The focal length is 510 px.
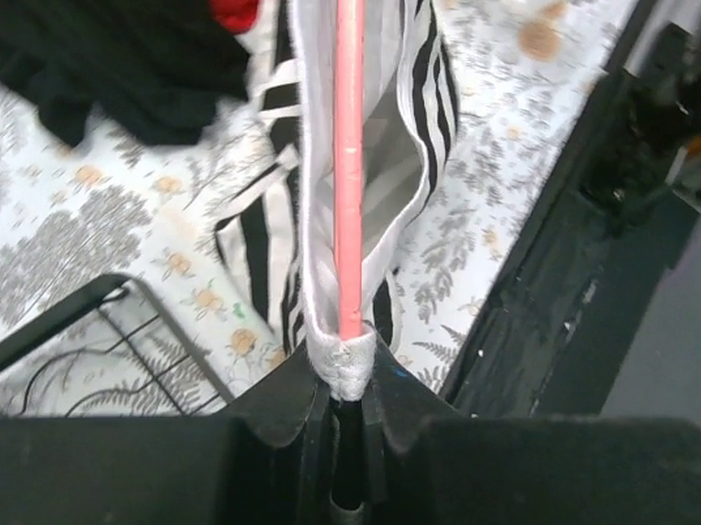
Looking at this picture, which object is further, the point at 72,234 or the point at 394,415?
the point at 72,234

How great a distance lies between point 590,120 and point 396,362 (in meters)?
0.443

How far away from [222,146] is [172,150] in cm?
3.8

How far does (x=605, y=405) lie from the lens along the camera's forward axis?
0.431 meters

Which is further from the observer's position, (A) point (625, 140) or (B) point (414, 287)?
(A) point (625, 140)

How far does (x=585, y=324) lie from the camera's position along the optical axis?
1.437ft

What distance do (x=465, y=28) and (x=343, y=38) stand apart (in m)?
0.399

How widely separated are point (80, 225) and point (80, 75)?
0.354ft

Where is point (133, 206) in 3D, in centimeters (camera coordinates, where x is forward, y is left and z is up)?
(39.2, 16.6, 4.3)

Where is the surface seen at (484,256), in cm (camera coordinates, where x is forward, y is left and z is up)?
(43.2, -11.3, 0.5)

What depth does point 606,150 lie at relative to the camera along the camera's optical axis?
0.460 m

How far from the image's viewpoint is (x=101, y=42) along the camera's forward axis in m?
0.349

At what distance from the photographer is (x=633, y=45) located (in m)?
0.485

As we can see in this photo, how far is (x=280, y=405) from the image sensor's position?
0.269 feet

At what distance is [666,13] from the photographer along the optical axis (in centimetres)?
49.6

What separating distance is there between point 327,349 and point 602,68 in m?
0.486

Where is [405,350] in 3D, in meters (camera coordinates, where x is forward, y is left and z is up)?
(0.411, -0.044, -0.071)

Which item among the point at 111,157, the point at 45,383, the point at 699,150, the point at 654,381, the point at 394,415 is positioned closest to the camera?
the point at 394,415

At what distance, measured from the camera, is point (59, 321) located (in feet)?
1.060

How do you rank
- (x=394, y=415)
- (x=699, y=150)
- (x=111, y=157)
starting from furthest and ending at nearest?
(x=699, y=150) > (x=111, y=157) > (x=394, y=415)

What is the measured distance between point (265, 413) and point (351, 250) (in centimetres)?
3.9

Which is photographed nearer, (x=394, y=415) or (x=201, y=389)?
(x=394, y=415)

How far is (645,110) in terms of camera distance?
17.63 inches
